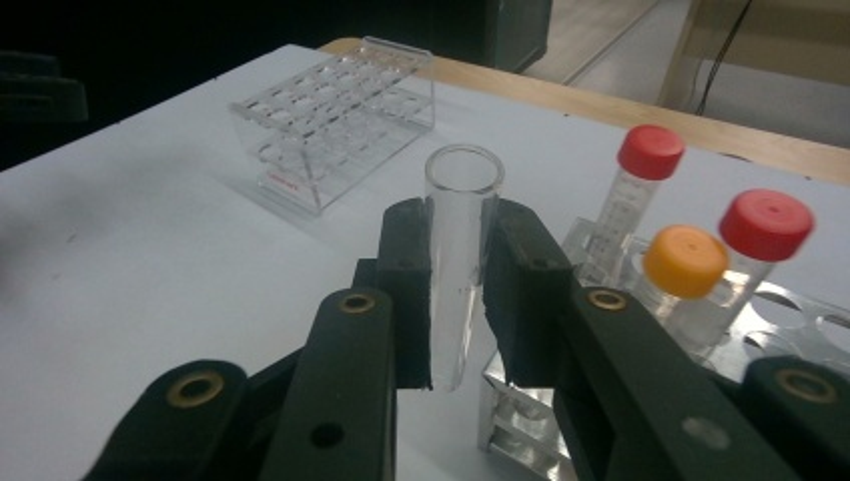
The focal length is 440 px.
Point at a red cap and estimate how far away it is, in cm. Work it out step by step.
Position in the image: (768, 221)
Opposite edges: (750, 257), (783, 193)
Size in pixels = sqrt((783 - 750)**2 + (257 - 193)**2) = 72 px
Actual size ~ 2.2 cm
Depth = focal length * actual size / size in pixels = 440 * 2.2 / 72 = 13.4 cm
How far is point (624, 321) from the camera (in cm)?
7.0
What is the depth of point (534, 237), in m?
0.087
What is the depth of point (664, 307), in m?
0.134
